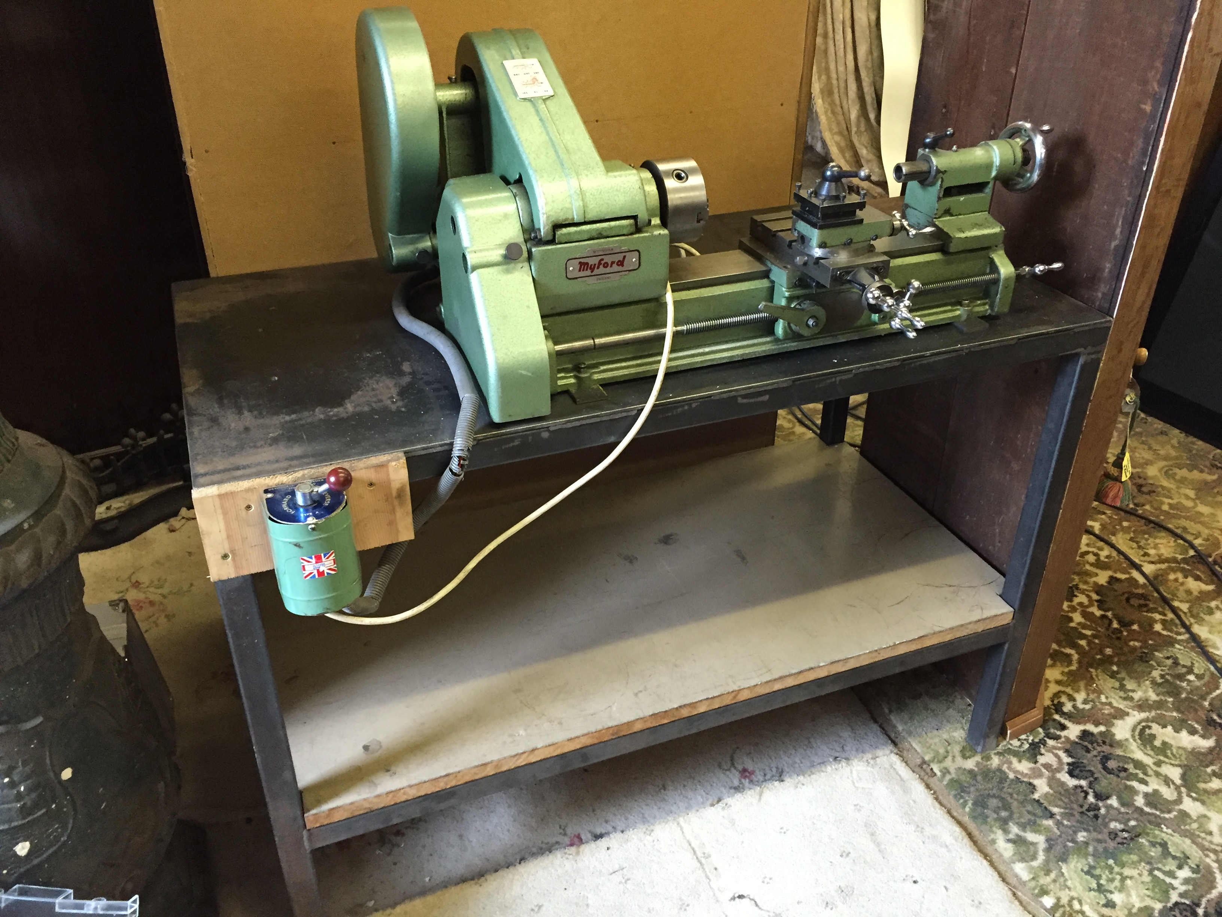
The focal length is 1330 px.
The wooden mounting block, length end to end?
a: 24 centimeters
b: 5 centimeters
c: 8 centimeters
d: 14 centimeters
a: 24 centimeters
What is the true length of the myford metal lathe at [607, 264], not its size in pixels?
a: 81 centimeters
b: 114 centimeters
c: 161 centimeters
a: 81 centimeters
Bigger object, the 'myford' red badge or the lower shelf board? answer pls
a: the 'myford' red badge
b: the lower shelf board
b: the lower shelf board
